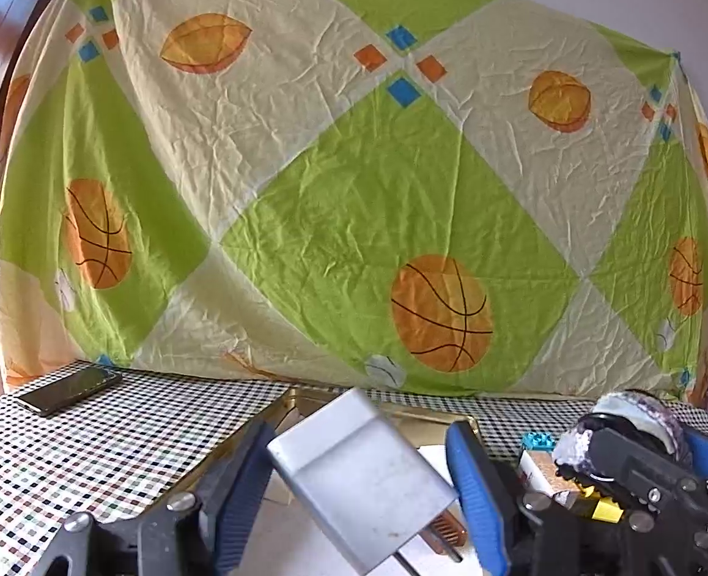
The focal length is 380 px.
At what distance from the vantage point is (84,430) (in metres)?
0.293

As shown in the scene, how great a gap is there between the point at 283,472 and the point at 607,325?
615mm

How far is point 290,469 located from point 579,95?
0.689 metres

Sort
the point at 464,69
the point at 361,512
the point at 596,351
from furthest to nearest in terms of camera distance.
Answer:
the point at 596,351, the point at 464,69, the point at 361,512

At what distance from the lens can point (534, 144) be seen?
492 mm

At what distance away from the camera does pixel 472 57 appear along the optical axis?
1.561 feet

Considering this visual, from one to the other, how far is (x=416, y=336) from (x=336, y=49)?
1.386ft

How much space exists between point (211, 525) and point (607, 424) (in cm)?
13.6

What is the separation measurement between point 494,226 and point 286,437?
18.41 inches

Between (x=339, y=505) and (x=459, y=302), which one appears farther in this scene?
(x=459, y=302)

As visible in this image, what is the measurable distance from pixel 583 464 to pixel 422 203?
16.00 inches

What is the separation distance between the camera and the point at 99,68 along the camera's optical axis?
16.66 inches

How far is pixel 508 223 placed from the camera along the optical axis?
495 millimetres

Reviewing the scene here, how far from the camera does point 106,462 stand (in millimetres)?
252

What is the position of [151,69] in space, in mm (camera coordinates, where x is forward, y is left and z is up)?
(428, 296, 335)

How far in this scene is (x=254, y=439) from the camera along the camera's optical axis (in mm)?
98

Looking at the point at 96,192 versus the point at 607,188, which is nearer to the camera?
the point at 96,192

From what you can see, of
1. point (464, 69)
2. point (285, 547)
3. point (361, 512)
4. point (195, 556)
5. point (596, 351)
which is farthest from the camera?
point (596, 351)

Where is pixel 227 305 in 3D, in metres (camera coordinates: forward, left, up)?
(0.493, 0.174, -0.022)

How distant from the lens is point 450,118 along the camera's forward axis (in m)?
0.478

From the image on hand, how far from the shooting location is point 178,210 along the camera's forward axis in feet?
1.547

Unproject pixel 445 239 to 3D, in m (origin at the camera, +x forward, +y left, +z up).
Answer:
(0.488, -0.121, 0.067)

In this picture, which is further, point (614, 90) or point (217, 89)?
point (614, 90)
